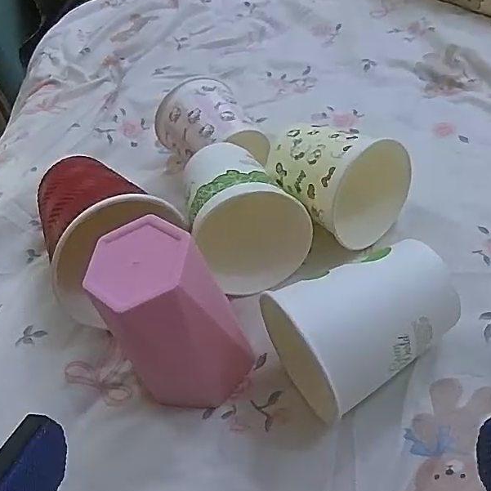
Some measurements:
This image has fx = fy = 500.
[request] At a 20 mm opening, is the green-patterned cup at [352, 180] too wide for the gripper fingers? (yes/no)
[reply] Yes.
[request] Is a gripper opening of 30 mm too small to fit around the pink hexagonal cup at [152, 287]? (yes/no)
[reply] Yes.
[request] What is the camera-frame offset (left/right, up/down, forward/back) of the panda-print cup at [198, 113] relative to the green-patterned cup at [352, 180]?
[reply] Left 97 mm, up 60 mm, forward 62 mm.
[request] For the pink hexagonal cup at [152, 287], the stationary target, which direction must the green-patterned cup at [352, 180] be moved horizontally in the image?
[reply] Left.
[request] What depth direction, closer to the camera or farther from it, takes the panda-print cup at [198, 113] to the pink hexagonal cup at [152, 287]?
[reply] Closer.
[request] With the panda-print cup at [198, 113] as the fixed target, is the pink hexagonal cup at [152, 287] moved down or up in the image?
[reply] Up.
